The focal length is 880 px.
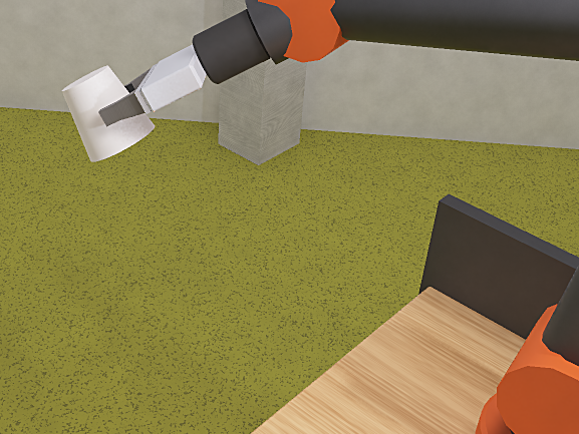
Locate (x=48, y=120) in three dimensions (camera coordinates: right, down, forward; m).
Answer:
(-0.692, -0.277, 2.511)

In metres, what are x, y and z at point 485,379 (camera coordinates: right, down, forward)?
(0.198, 0.165, 0.889)

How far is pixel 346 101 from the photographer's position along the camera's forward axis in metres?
2.526

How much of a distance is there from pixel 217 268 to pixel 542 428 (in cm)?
135.7

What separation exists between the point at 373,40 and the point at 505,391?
13.12 inches

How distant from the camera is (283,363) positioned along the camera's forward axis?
179.7 cm

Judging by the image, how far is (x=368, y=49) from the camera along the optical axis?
7.974 ft

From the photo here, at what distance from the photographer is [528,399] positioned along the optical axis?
72.2 centimetres

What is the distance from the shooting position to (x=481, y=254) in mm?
934

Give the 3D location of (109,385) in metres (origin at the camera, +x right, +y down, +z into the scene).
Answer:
(-0.353, 0.331, 1.712)

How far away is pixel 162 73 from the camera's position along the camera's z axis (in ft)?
2.807

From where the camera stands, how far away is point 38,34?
2.419m

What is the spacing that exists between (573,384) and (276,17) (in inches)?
16.88

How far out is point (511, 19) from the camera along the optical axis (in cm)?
65.3

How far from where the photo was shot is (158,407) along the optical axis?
1.676 meters
